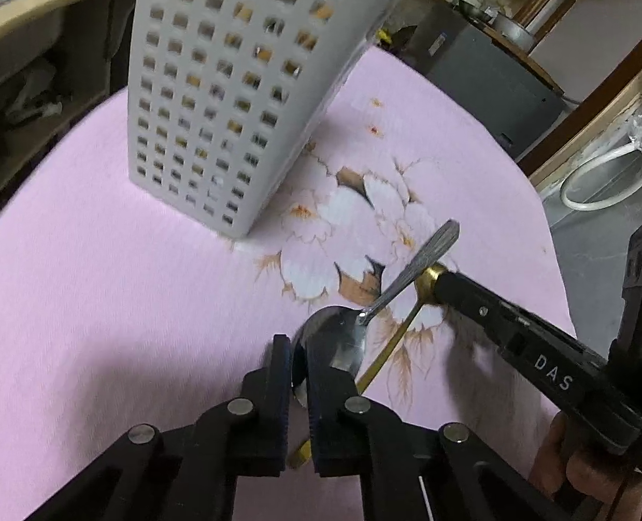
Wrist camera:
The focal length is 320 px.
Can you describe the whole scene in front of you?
A round table covered in pink cloth with a floral pattern holds a white perforated container, a silver spoon and a gold-coloured utensil. My black gripper jaws are in the foreground, and a hand and a black device marked DAS are at the right. Behind the table are a grey floor, a dark grey box-like object and some shelving.

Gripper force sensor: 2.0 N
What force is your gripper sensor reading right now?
My gripper force sensor reads 2.0 N.

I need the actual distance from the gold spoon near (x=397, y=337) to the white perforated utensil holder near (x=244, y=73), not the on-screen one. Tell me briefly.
About 13.9 cm.

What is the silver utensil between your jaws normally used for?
Eating or stirring food

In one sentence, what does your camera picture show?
Black gripper jaws are reaching toward a silver spoon crossed with a gold-coloured utensil on a pink surface, next to a white perforated container.

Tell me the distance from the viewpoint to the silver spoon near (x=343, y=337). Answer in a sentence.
I'd estimate 13.6 cm.

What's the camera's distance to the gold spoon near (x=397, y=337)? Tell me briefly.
16.0 cm.

